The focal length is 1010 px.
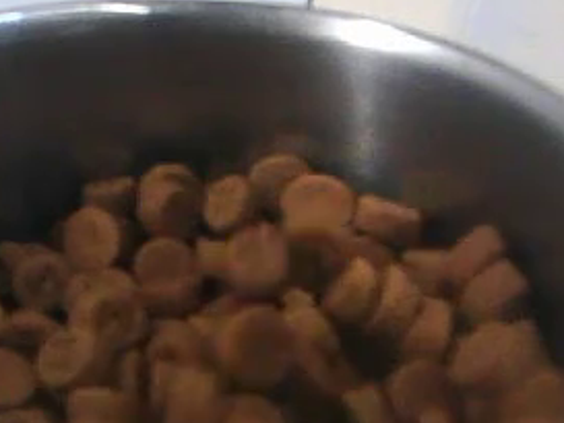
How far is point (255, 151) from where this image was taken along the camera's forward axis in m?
0.136

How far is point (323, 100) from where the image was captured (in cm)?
13.3

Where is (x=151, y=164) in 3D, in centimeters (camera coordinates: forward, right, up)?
(13.7, -1.8, 0.6)

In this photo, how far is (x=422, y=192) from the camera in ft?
0.423

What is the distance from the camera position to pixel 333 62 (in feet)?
0.431

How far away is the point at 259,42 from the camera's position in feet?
0.432

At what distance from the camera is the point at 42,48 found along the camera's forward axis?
0.424 feet

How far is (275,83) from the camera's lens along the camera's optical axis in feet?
0.437

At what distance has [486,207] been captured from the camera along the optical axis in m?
0.124

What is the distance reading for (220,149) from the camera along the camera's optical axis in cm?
13.6
